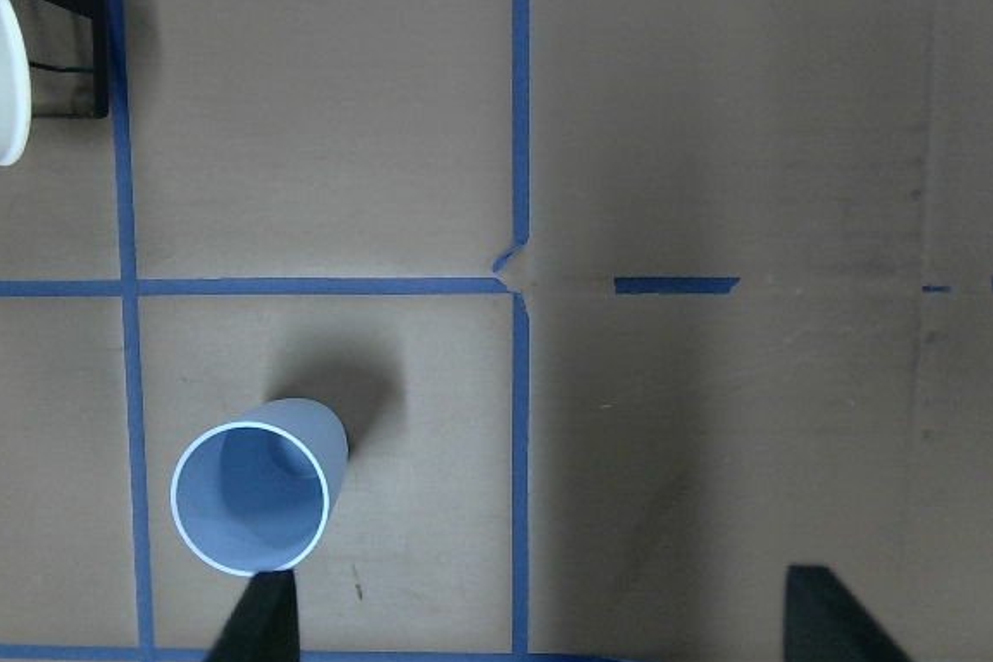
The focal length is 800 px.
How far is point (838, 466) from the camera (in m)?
0.48
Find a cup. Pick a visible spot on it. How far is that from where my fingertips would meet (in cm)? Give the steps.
Where the fingertips would meet: at (545, 575), depth ≈ 16.0 cm
Cup: at (256, 488), depth ≈ 46.8 cm
Forward = object depth - fingertip depth = 46.8 - 16.0 = 30.8 cm
Right of the fingertips ≈ -14.7 cm
Down from the fingertips ≈ 6.1 cm
Total distance = √(forward² + right² + down²) = √(30.8² + (-14.7)² + 6.1²) = 34.7 cm
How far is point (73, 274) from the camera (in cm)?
49.0
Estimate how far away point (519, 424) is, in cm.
49.0
